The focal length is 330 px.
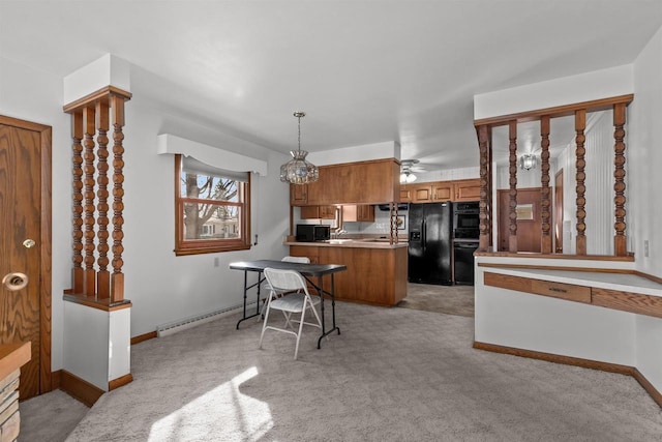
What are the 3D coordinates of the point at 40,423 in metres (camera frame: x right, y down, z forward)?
(-1.87, 1.31, 2.15)

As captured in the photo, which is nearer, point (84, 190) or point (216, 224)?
point (84, 190)

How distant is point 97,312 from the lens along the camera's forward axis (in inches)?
96.0

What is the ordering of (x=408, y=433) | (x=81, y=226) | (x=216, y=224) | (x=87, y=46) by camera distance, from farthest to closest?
(x=216, y=224) → (x=81, y=226) → (x=87, y=46) → (x=408, y=433)

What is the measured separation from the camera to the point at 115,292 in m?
2.43

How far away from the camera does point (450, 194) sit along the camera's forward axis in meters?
6.95

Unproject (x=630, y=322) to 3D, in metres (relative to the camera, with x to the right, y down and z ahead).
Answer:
(2.38, 0.81, 2.65)

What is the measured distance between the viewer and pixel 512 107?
302 centimetres

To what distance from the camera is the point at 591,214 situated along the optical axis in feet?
12.1

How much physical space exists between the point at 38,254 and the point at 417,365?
10.3 feet

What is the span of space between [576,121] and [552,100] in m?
0.26

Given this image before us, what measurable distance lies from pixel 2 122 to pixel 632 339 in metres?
5.01

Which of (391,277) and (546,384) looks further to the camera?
(391,277)

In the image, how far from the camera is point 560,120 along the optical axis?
3902mm

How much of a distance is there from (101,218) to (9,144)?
830mm

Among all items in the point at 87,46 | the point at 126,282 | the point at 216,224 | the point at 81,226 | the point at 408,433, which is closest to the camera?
the point at 408,433

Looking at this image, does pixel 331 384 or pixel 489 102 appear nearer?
pixel 331 384

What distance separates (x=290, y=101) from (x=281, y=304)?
6.54 feet

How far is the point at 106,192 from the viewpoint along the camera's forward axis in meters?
2.51

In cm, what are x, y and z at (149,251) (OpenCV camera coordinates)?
(-191, 32, 351)

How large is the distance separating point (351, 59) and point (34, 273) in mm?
2915

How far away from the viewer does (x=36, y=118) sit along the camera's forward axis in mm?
2557

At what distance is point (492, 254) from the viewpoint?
3111 millimetres
